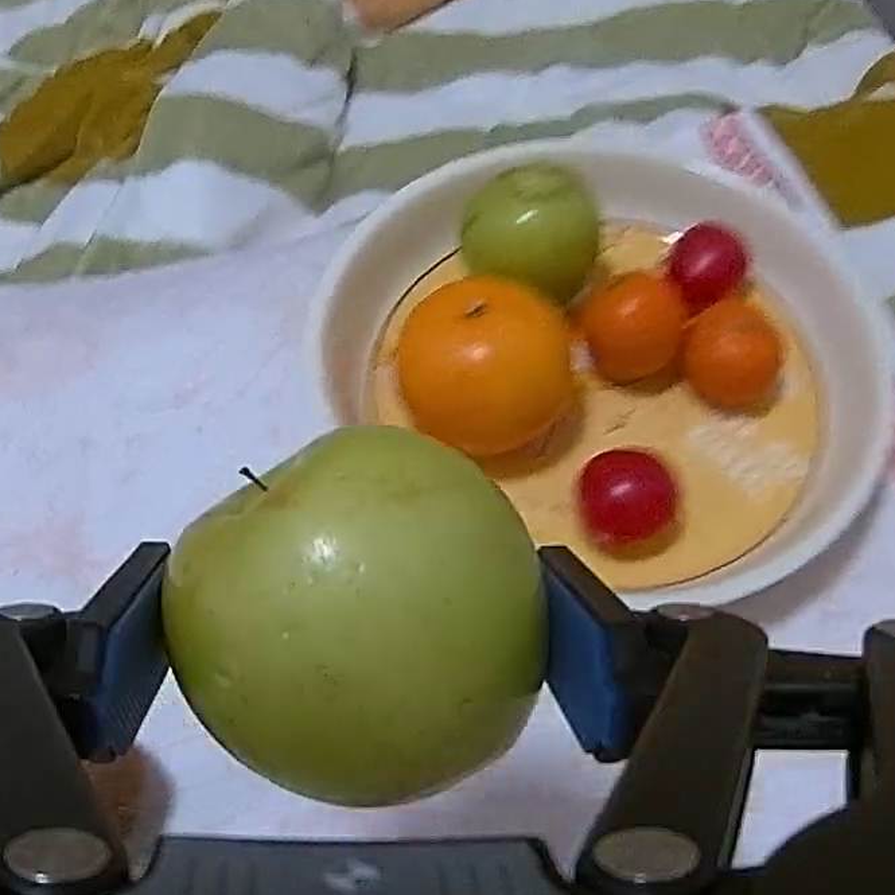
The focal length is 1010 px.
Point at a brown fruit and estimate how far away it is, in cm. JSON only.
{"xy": [133, 786], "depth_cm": 27.2}
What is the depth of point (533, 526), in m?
0.314
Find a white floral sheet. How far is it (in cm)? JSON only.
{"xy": [12, 443], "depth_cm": 35.9}
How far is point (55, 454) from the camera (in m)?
0.355
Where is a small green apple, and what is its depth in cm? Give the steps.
Pixel: (530, 232)
Edge pixels: (464, 200), (599, 250)
Span in pixels = √((599 - 464)² + (250 - 200)²) = 144 px
Real span ≈ 5.1 cm
Distance from the camera = focal length · real span / span in pixels = 1010 · 5.1 / 144 = 35.8 cm
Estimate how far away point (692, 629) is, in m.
0.095
